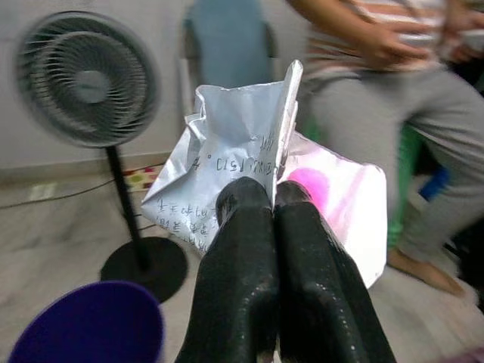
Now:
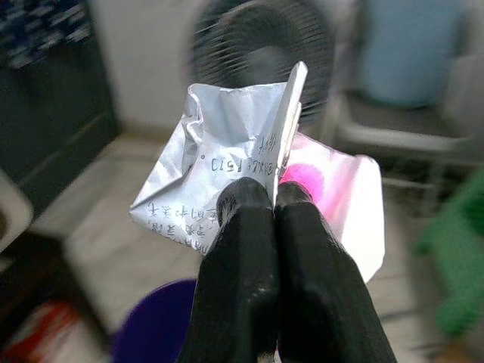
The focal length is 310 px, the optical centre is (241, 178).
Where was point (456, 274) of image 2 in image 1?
hidden
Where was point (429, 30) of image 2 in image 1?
[242, 43]
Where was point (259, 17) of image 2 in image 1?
[82, 51]
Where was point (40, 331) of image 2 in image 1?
out of view
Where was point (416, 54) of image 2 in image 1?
[239, 62]
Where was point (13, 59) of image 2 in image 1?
out of view
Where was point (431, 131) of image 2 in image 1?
hidden
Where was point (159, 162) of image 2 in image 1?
moved
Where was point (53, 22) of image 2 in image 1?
out of view
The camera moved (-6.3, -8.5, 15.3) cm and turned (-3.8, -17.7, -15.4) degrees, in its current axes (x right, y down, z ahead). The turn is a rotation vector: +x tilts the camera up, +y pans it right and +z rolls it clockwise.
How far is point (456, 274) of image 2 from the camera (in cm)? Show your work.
In image 1: hidden, so can't triangulate
Depth by eye ≈ 84.4 cm
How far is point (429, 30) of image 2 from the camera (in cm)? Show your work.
In image 1: (242, 43)
Lens distortion: small
Without the rotation = (242, 43) rotated by (3.8, 17.7, 15.4) degrees = (385, 27)
Shift in x = 385 - 429 = -44 px
Pixels from centre = 385 - 241 = 144 px
Depth = (focal length · move right - pixels from centre · move ahead) / shift = (310 · (-6.3) - 144 · 15.3) / (-44) = (-1953 - 2203.2) / (-44) = -4156.2 / (-44) = 94.5 cm
